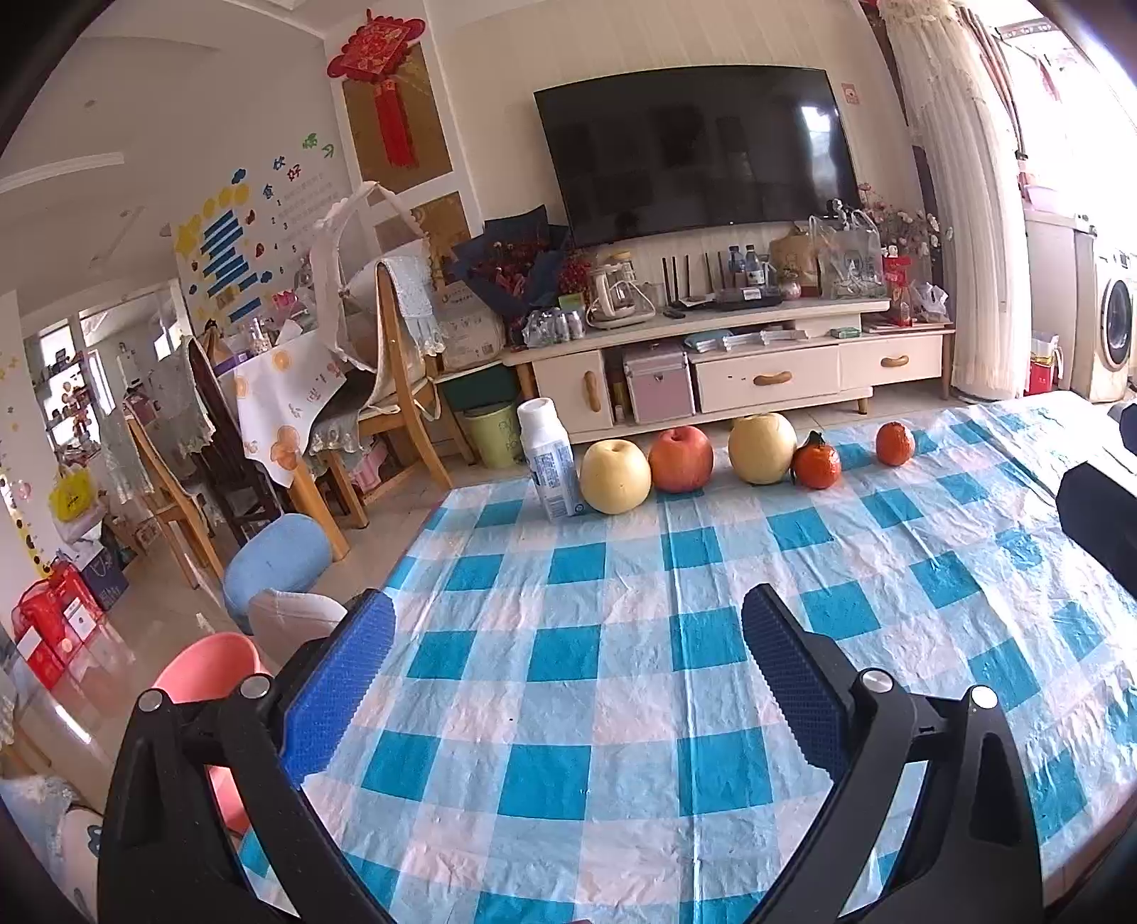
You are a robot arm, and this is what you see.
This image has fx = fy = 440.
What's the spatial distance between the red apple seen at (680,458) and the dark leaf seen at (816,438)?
roughly 0.157 metres

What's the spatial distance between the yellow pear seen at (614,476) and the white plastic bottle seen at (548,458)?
roughly 0.072 metres

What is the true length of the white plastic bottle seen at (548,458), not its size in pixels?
roughly 0.140 metres

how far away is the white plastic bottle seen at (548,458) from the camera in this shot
roughly 0.468 metres

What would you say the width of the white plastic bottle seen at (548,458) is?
roughly 0.048 metres

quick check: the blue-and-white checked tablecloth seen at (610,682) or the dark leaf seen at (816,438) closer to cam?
the blue-and-white checked tablecloth

